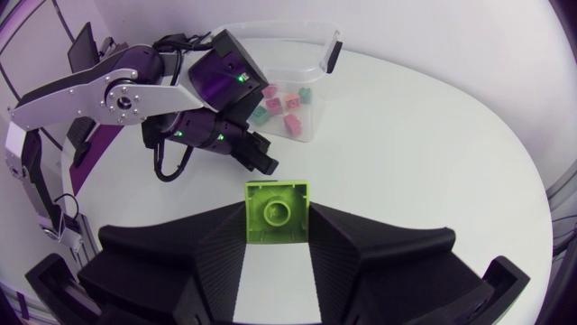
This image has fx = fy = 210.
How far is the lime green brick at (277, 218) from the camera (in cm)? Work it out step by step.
Actual size ≈ 3.2 cm
Opposite edges: (276, 181), (278, 243)
Apparent size = √((278 - 276)² + (243 - 181)²) = 62 px
Distance from the camera = focal length · actual size / apparent size = 210 · 3.2 / 62 = 10.8 cm
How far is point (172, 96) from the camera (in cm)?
15.3
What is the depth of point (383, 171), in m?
0.328
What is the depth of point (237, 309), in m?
0.238
